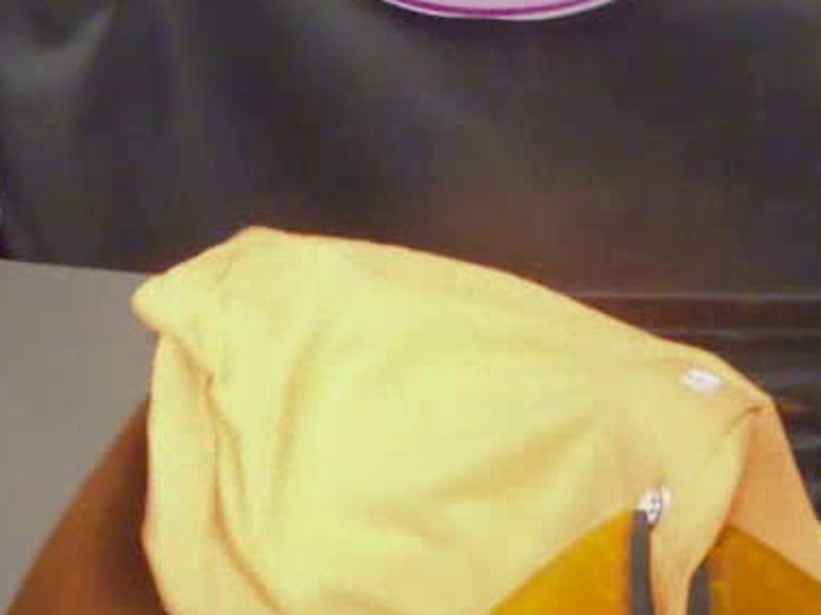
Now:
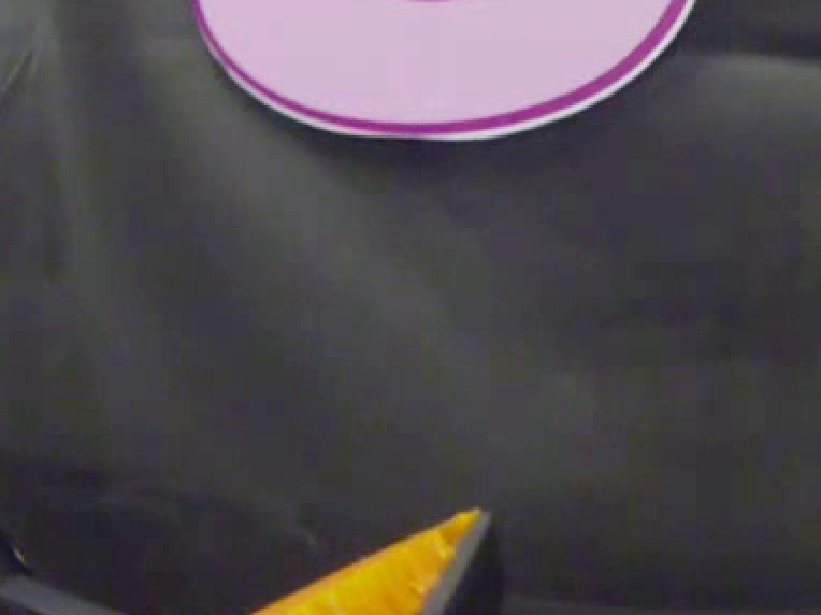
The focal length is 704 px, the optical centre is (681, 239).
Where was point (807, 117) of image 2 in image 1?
[750, 13]
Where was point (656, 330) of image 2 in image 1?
[647, 151]
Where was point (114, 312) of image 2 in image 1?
[218, 164]
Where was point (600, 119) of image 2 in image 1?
[616, 10]
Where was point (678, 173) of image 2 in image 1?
[666, 47]
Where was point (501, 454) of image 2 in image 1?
[534, 246]
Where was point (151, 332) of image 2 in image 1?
[252, 176]
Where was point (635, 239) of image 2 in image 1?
[636, 90]
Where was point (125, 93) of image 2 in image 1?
out of view
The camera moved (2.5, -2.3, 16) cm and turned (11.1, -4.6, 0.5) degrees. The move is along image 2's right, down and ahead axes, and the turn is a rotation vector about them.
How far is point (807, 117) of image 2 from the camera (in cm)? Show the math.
Match in image 1: (750, 13)
Lens distortion: too large to triangulate
Depth: about 27.1 cm
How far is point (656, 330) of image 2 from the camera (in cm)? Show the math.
Match in image 1: (647, 151)
Lens distortion: too large to triangulate
Depth: about 30.8 cm
